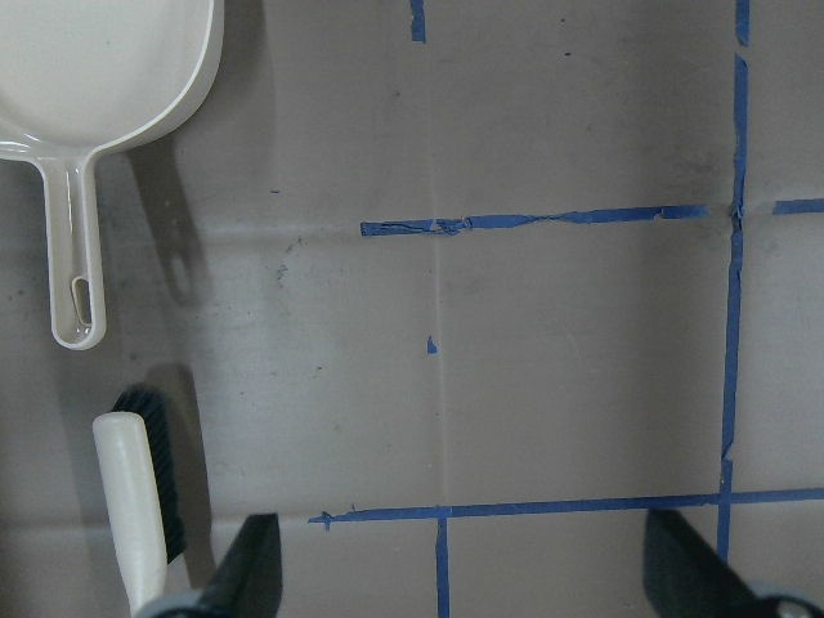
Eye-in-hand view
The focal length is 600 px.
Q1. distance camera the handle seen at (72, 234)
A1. approx. 38.7 centimetres

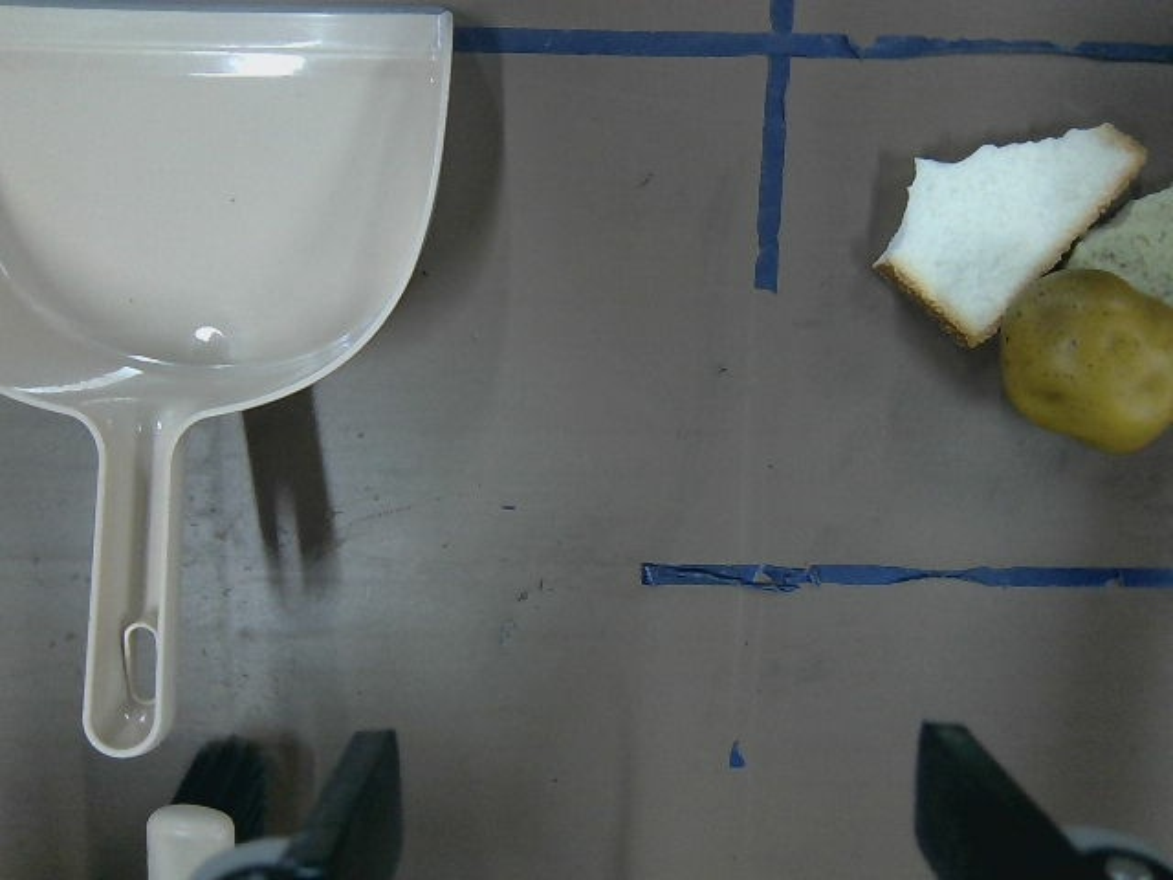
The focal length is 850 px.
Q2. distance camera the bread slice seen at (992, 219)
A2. approx. 36.8 centimetres

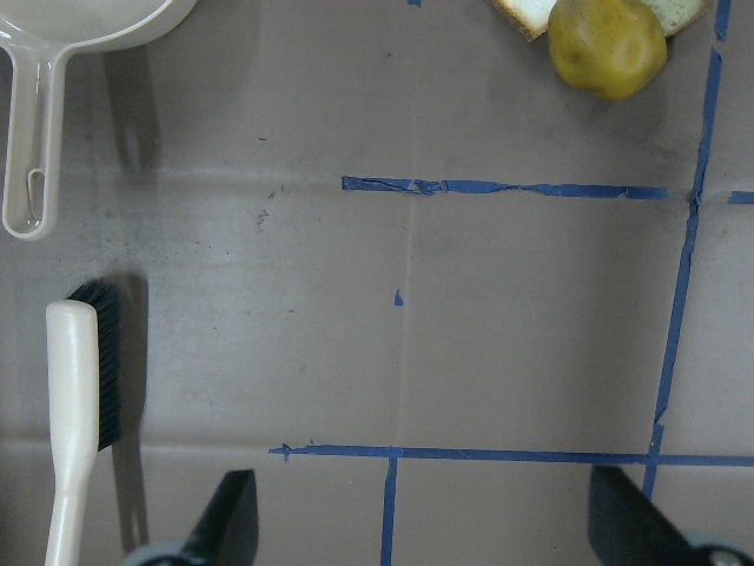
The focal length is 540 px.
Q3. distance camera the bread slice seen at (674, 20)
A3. approx. 40.3 centimetres

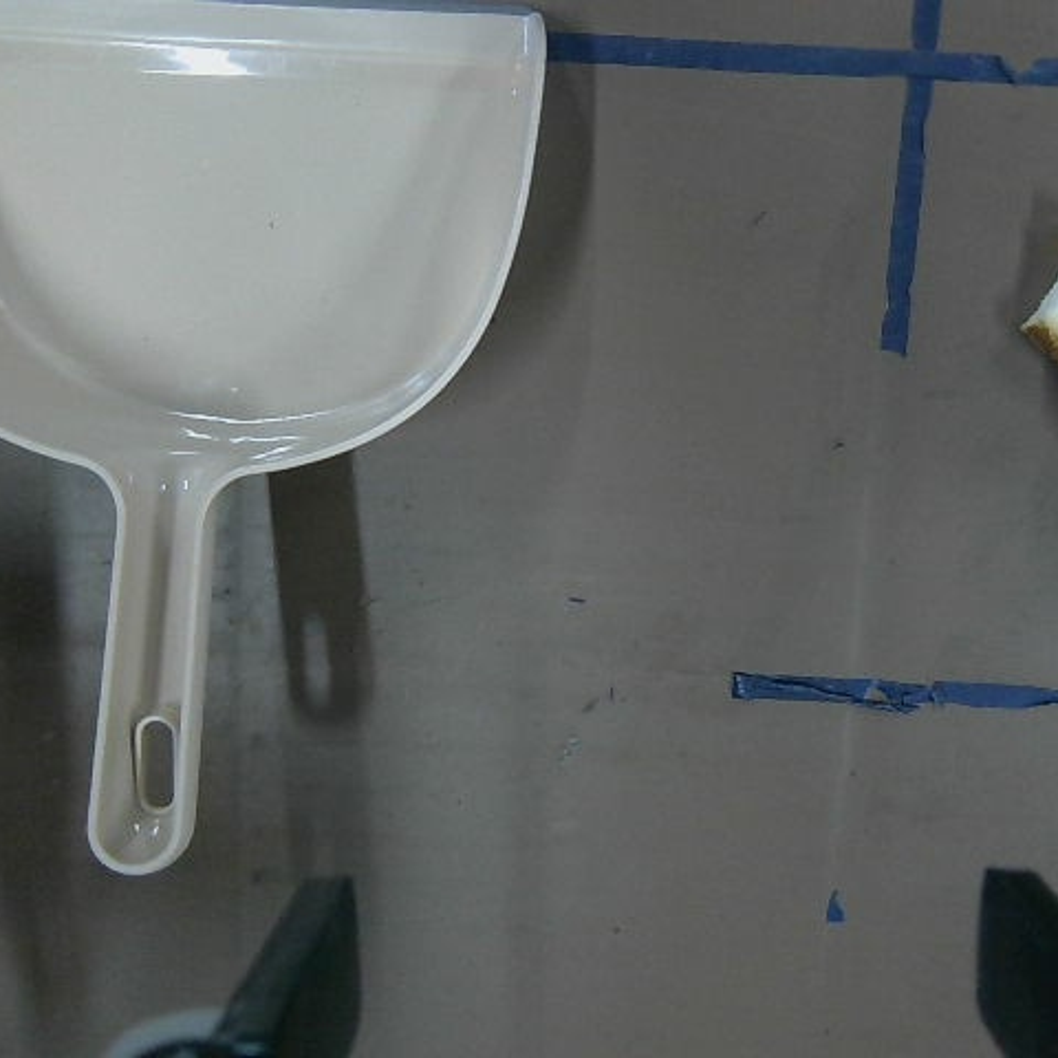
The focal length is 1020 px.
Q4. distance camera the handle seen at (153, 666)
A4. approx. 33.0 centimetres

